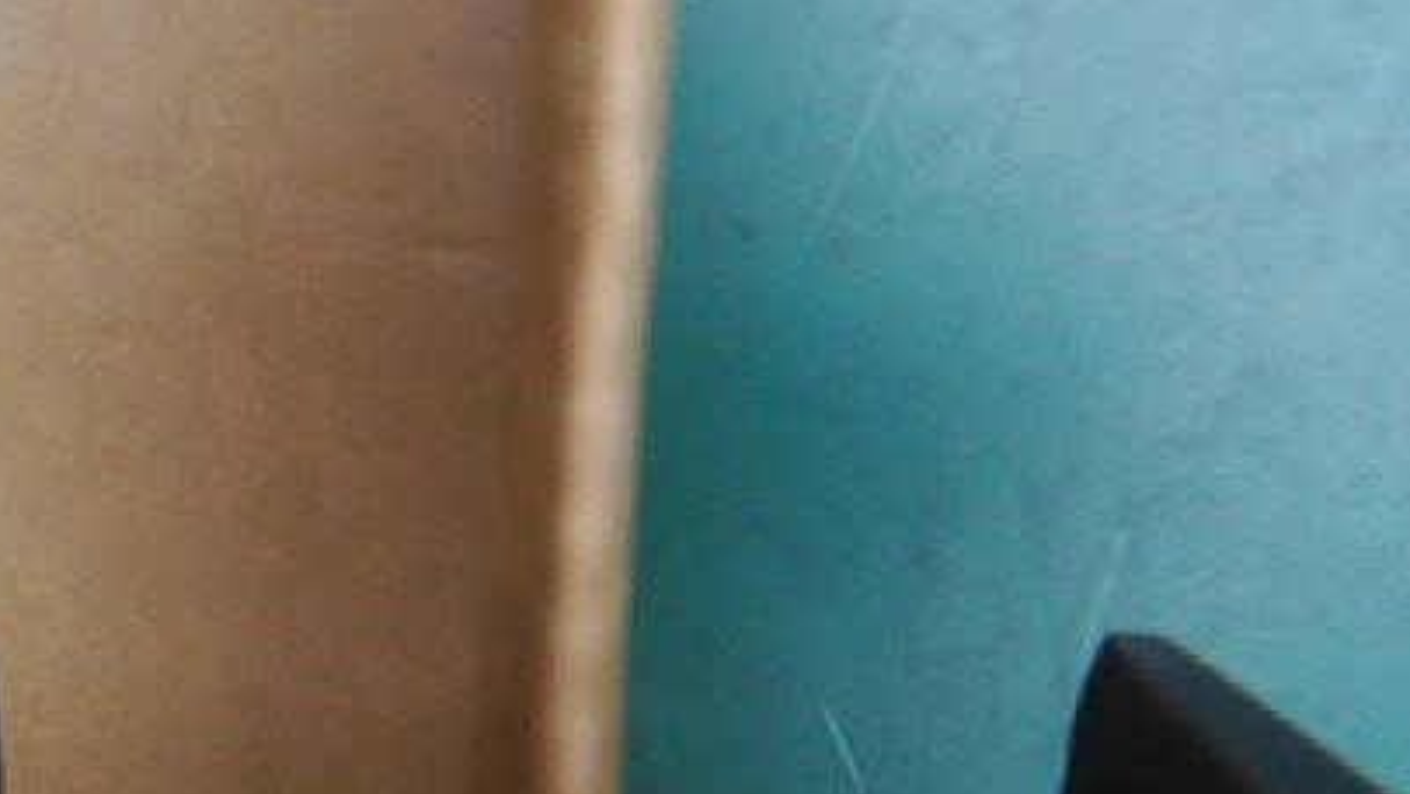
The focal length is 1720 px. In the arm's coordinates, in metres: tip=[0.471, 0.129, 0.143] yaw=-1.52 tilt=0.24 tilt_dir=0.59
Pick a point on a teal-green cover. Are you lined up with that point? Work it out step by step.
Teal-green cover: at (1150, 193)
Spot straight below the gripper: (593, 533)
Gap right in the picture ≈ 0.052 m
Gap up in the picture ≈ 0.036 m
Picture right, in the arm's axes = (cos(yaw), sin(yaw)) = (cos(-1.52), sin(-1.52)) = (0.051, -0.999)
Picture up, in the arm's axes = (-sin(yaw), cos(yaw)) = (0.999, 0.051)
Move = gap right × picture right + gap up × picture up = 0.052 × (0.051, -0.999) + 0.036 × (0.999, 0.051) = (0.039, -0.050) m
New position = tip + move = (0.471, 0.129) + (0.039, -0.050) = (0.510, 0.079) m
Distance to move = √(0.039² + (-0.050)²) = 0.063 m
Lined up (within 0.02 m)? 0.063 ≥ 0.02, so no
